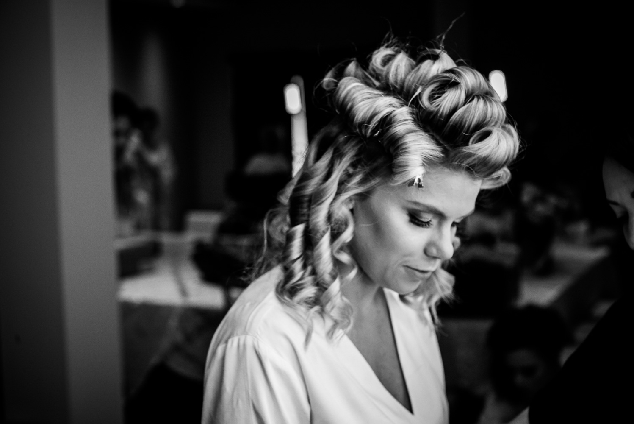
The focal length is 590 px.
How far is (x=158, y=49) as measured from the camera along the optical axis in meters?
5.64

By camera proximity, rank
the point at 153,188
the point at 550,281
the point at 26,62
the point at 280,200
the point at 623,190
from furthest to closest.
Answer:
the point at 153,188
the point at 550,281
the point at 26,62
the point at 280,200
the point at 623,190

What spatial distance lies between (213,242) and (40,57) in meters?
1.17

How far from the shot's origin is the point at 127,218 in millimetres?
2879

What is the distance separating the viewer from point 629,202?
861 mm

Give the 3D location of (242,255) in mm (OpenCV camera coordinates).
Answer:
(-295, 175, 2354)

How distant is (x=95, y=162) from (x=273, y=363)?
3.46ft

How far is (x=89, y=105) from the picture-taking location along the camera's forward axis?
1675mm

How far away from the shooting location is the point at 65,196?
1615 millimetres

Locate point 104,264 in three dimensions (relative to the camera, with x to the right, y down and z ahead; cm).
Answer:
(-63, 15, 175)

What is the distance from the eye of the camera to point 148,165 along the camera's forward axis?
272 centimetres

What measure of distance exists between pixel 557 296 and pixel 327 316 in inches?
57.4

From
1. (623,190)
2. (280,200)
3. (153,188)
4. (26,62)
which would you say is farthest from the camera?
(153,188)

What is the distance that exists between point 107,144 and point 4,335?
63 centimetres

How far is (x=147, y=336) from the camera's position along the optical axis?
7.95 ft

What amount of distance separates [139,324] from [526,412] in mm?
1745

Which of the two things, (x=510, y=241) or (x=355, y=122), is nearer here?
(x=355, y=122)

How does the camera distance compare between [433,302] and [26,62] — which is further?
[26,62]

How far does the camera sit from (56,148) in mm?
1582

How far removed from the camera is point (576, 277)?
2404 mm

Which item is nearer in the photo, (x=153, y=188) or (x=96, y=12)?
(x=96, y=12)

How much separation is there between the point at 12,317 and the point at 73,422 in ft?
1.15

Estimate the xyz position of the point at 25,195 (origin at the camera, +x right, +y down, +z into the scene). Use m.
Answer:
(-0.81, -0.05, 1.64)
